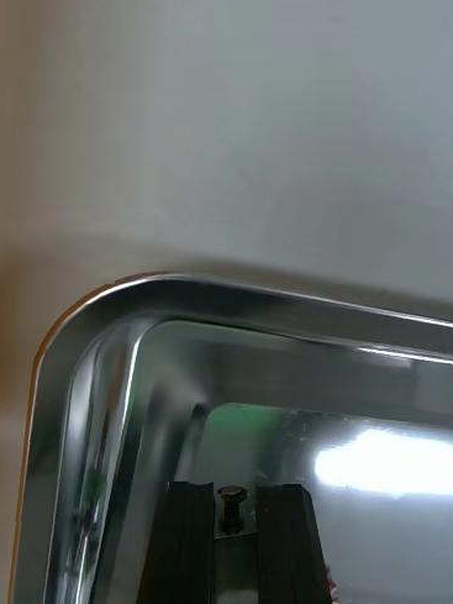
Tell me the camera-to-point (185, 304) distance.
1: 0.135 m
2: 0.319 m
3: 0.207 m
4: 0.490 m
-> 1
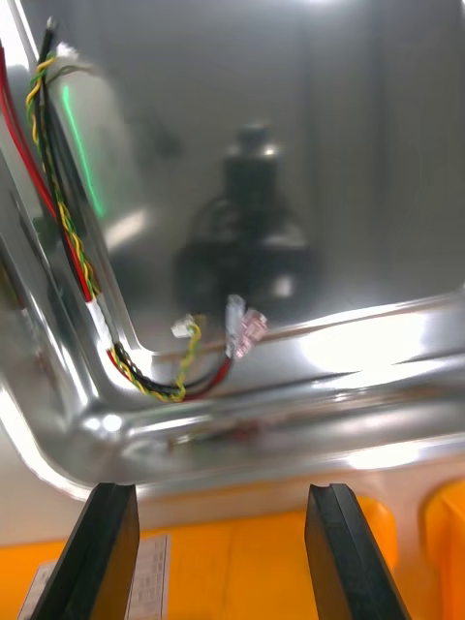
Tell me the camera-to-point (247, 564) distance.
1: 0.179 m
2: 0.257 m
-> 1
